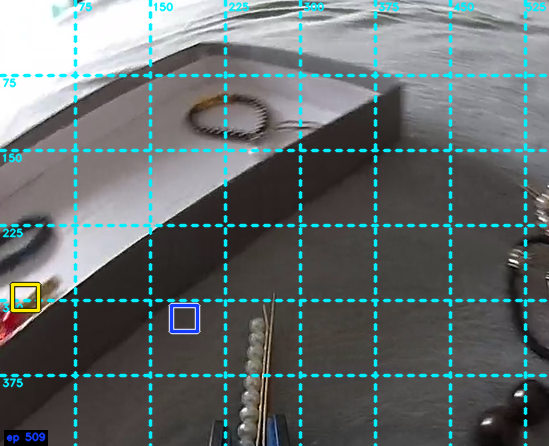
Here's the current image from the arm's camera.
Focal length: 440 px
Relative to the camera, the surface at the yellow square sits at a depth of nineteen centimetres.
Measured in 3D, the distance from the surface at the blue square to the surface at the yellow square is nine centimetres.
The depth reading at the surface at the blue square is seventeen centimetres.
